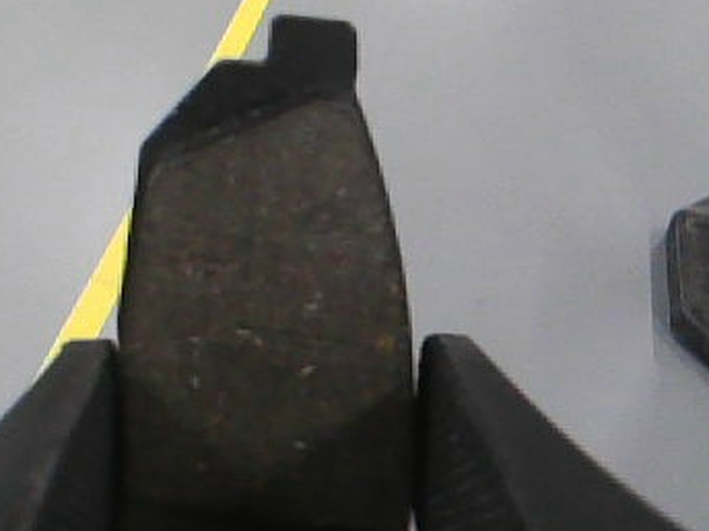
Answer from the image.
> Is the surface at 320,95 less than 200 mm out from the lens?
Yes.
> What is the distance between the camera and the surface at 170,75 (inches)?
~73.6 in.
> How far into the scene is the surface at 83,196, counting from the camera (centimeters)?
~162.2 cm.
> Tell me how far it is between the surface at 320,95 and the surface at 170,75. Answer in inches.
~70.5 in.
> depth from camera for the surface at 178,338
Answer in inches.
~4.8 in.
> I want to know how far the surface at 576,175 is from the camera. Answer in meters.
~1.751 m.
